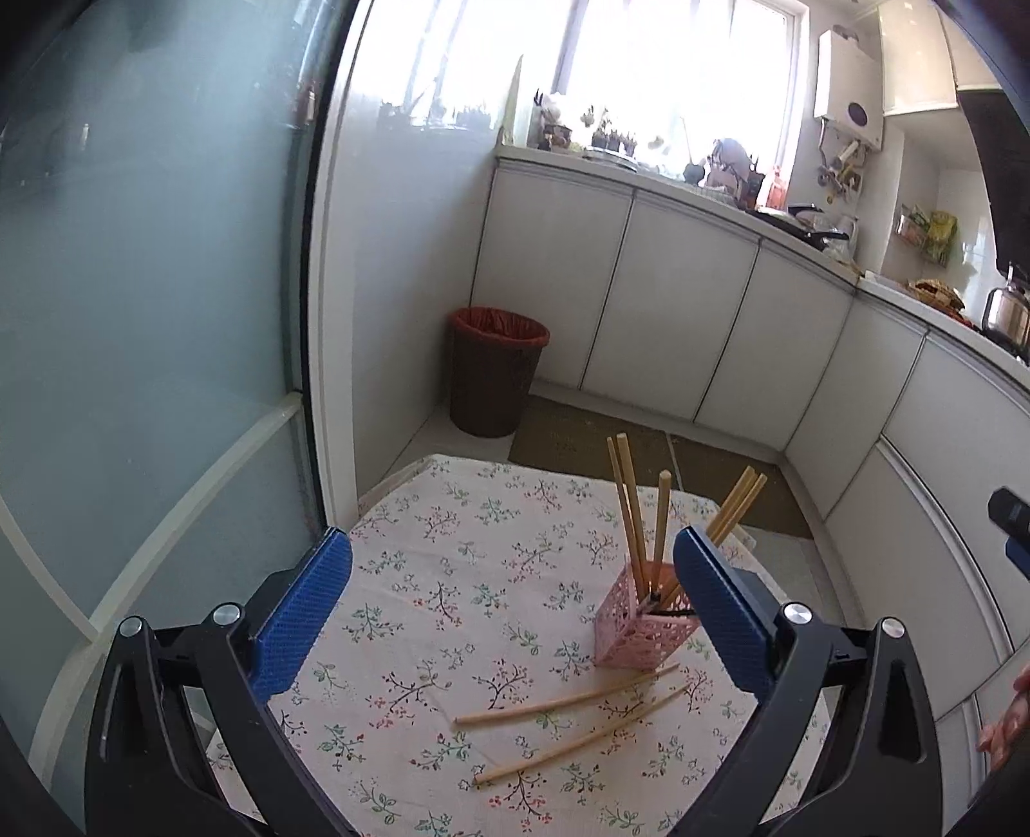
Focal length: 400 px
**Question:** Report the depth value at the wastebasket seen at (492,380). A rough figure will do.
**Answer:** 100 centimetres

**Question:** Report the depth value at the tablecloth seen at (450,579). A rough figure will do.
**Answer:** 41 centimetres

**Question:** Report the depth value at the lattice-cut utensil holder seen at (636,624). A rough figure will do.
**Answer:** 30 centimetres

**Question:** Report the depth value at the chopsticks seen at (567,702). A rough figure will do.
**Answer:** 30 centimetres

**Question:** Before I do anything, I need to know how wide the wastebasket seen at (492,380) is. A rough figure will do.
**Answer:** 23 centimetres

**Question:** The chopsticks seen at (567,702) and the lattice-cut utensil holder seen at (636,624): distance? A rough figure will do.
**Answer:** 10 centimetres

